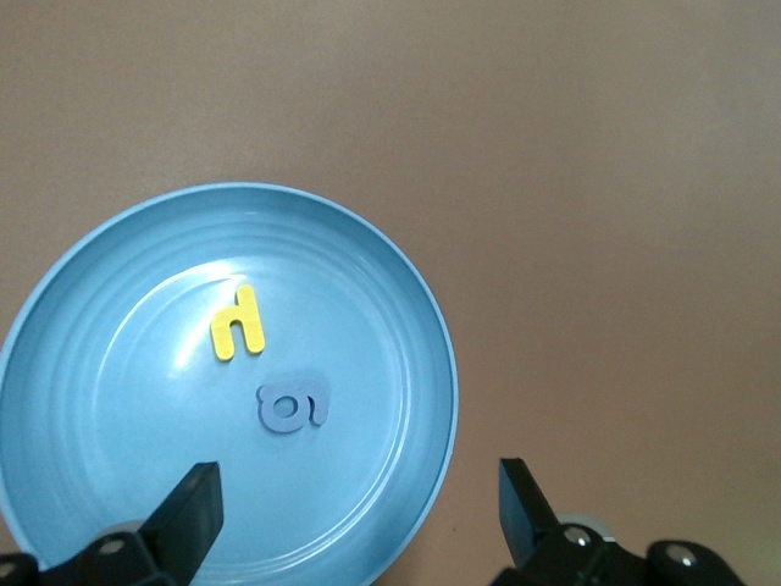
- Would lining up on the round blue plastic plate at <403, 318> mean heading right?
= yes
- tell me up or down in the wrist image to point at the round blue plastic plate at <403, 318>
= up
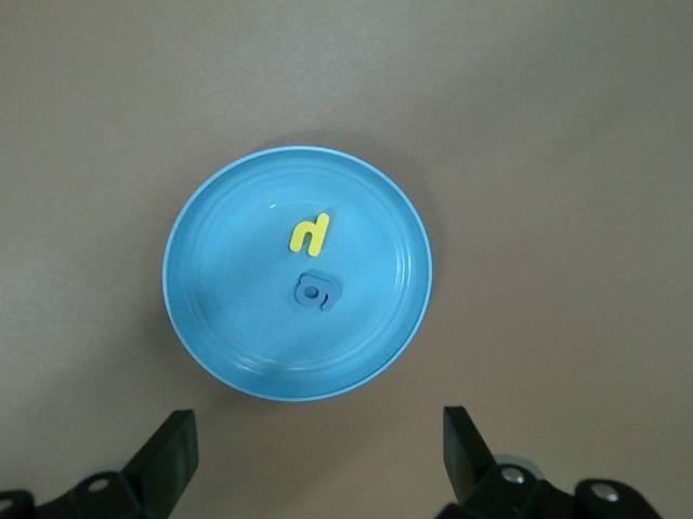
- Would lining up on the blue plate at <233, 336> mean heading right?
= no
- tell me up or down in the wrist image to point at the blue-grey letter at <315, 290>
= up
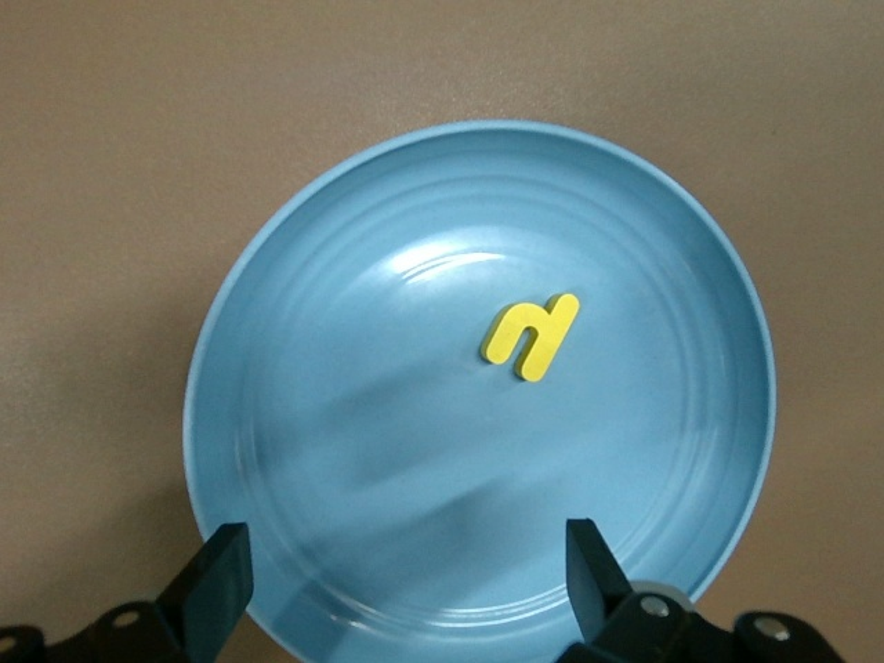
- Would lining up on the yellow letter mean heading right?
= yes
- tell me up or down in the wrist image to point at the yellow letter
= up
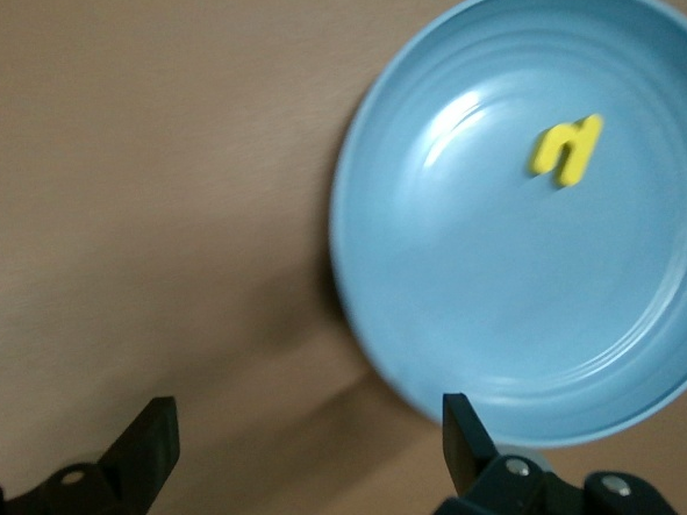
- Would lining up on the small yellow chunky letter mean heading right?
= yes
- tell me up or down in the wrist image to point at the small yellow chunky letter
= up
